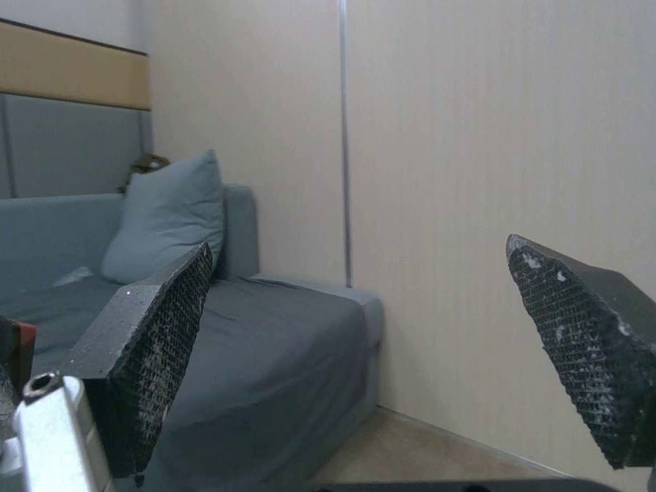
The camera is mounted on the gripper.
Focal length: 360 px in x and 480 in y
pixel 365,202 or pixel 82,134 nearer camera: pixel 365,202
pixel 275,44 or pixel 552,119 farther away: pixel 275,44
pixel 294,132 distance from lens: 115.2 centimeters
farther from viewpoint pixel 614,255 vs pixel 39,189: pixel 39,189
